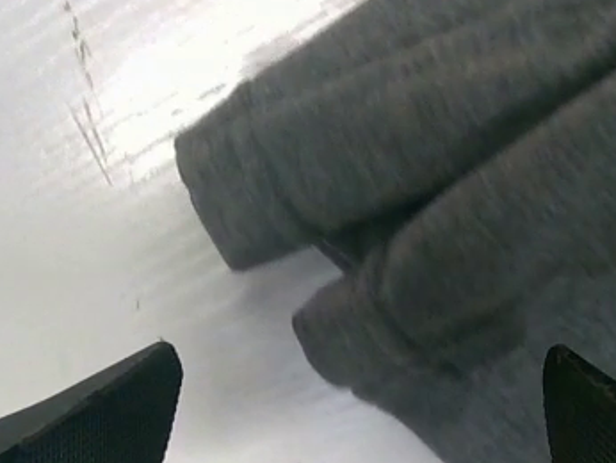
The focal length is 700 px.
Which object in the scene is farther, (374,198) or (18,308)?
(18,308)

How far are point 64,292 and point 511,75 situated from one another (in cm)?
12.2

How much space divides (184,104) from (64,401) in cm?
7.7

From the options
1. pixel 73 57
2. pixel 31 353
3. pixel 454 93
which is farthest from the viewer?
pixel 31 353

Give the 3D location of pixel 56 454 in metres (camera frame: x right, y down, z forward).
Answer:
(-0.035, 0.031, 0.099)

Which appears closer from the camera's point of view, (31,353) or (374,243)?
(374,243)

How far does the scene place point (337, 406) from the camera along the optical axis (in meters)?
0.183

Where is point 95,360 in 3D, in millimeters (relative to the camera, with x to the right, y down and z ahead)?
(-56, 34, 190)

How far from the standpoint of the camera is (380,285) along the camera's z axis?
153mm

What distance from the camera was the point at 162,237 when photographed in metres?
0.176

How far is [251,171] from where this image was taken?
15.4 centimetres

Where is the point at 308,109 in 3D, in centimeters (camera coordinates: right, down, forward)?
(0.1, -2.5, 14.9)

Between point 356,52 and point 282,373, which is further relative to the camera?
point 282,373

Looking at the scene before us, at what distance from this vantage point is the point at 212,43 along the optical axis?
0.159 metres

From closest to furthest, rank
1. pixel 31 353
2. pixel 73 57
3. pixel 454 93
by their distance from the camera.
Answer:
1. pixel 454 93
2. pixel 73 57
3. pixel 31 353

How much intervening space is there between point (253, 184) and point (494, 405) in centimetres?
7.8

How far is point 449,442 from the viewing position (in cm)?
17.3

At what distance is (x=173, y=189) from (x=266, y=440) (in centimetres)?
7.2

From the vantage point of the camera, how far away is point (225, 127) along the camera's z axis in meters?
0.156

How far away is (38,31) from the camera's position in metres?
0.165

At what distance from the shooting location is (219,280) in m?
0.177

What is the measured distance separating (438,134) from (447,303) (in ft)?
0.118
